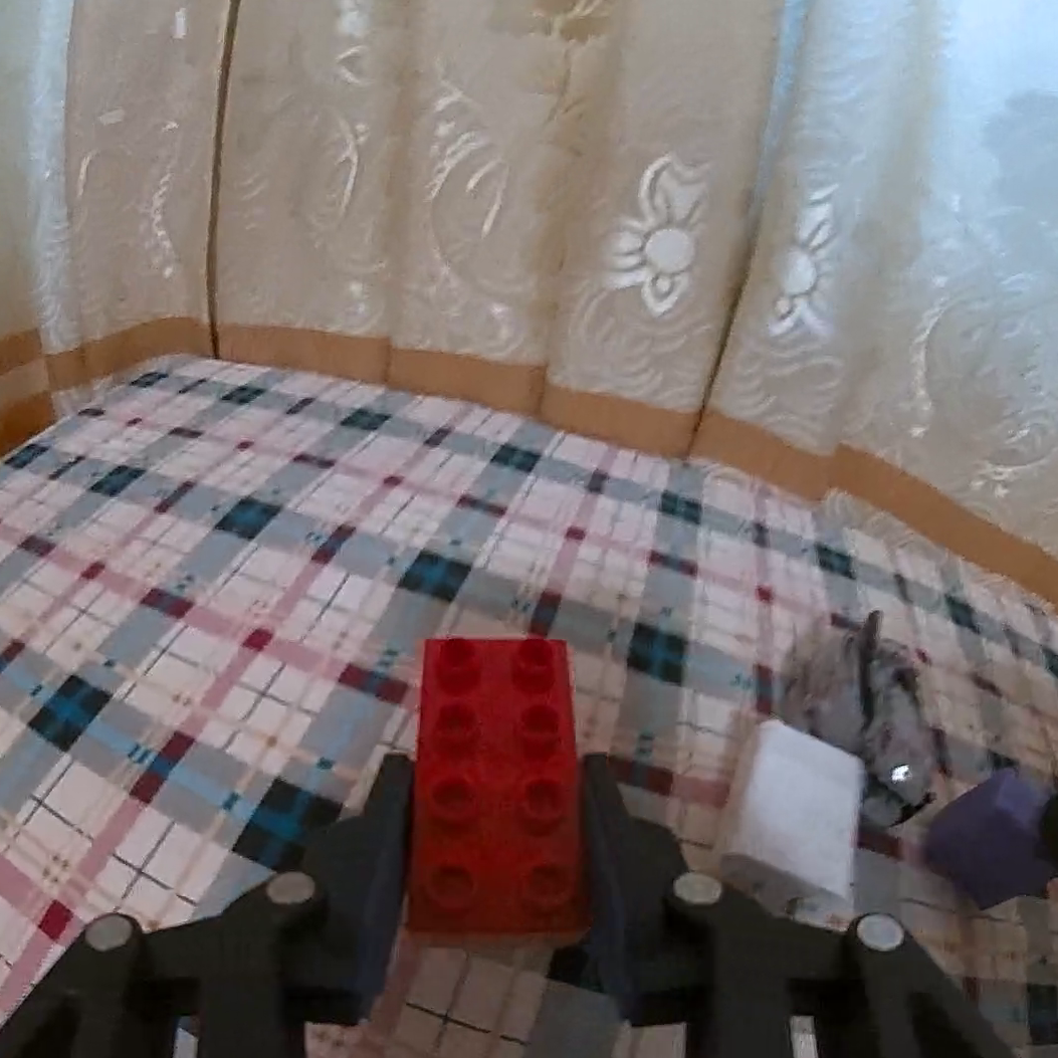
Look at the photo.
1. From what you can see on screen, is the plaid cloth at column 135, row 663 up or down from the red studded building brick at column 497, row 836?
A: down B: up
B
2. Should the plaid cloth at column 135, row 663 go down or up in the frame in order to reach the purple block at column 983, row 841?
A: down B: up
A
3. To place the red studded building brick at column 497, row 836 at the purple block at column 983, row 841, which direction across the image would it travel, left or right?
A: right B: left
A
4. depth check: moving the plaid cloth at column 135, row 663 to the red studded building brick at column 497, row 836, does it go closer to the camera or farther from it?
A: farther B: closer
B
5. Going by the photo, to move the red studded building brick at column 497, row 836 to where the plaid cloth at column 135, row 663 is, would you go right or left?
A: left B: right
A
